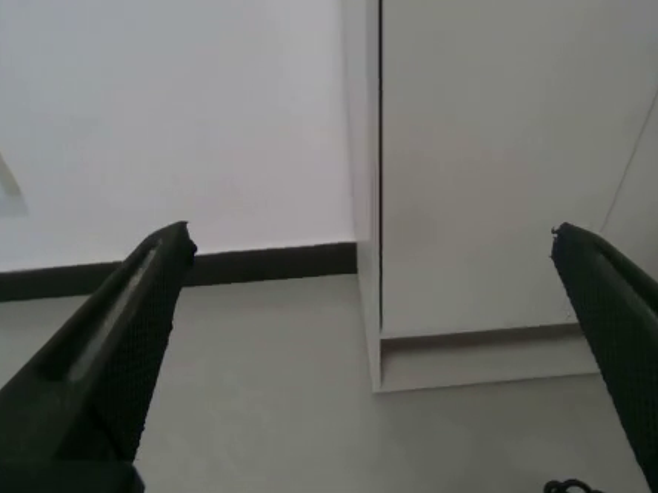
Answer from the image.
Query: Checking: how far is the spot at pixel (8, 348) from my camera right now in centimeters?
Result: about 80.4 centimetres
Query: I'd like the distance from the camera to the spot at pixel (531, 280). Answer in centimeters.
Result: about 55.0 centimetres
Query: Report the depth value at the spot at pixel (617, 197). Answer in centimeters.
Result: about 48.2 centimetres
Query: Who's closer to the camera, the spot at pixel (543, 28) or the spot at pixel (8, 231)?
Result: the spot at pixel (543, 28)
